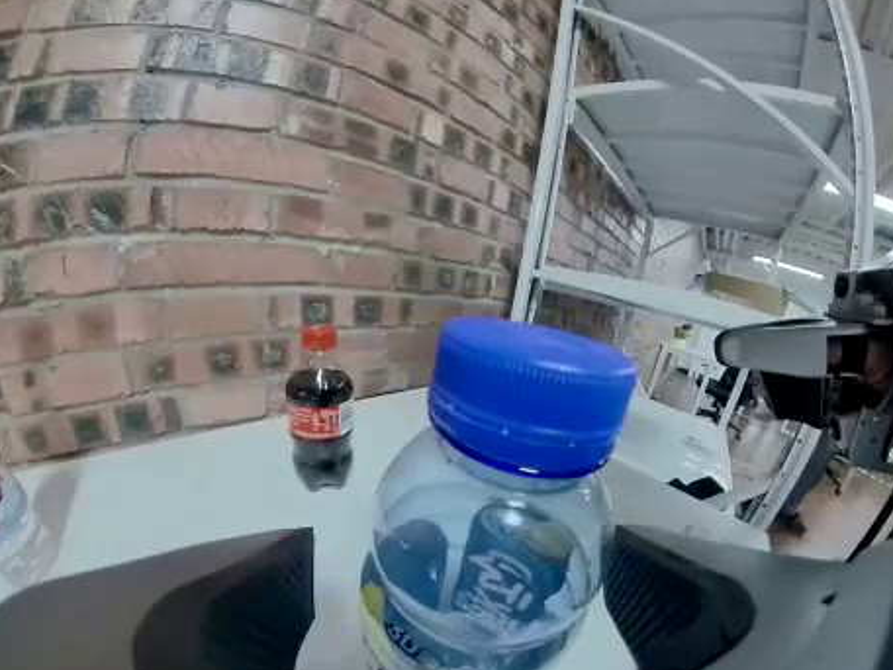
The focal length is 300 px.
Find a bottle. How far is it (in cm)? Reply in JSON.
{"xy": [320, 388], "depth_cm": 23.3}
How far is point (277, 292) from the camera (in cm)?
33.3
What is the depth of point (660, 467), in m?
0.676
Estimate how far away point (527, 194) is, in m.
0.596
